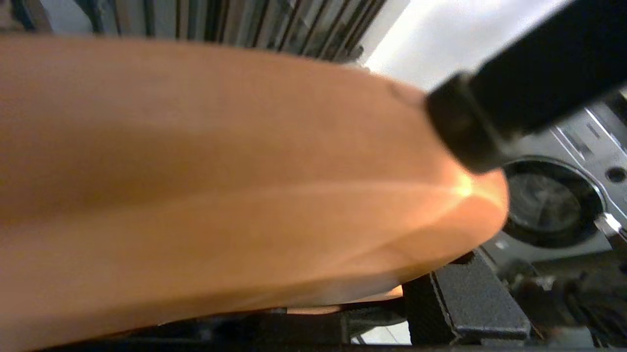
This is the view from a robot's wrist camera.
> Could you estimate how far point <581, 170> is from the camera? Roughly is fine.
1.1 meters
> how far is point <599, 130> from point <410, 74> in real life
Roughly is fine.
0.7 meters
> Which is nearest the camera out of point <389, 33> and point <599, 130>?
point <599, 130>
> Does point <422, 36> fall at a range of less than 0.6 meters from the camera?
no
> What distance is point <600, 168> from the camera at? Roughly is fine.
1.1 meters
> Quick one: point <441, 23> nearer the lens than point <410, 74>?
yes
